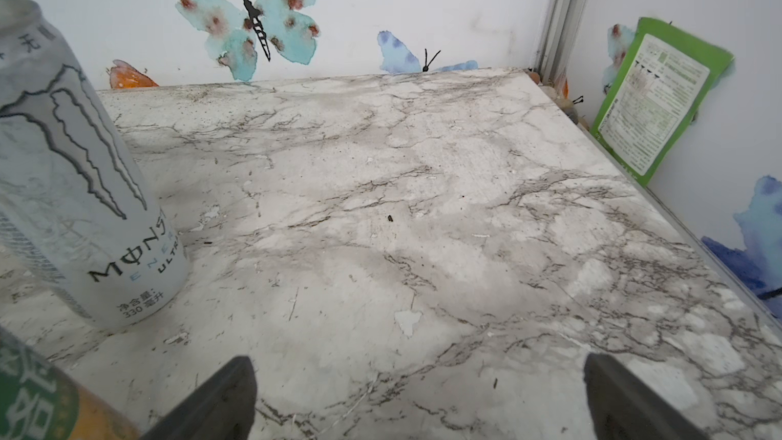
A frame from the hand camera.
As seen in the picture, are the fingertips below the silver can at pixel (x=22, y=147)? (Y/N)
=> Y
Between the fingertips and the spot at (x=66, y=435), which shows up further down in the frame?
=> the spot at (x=66, y=435)
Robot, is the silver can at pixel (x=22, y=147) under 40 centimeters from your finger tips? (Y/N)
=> Y
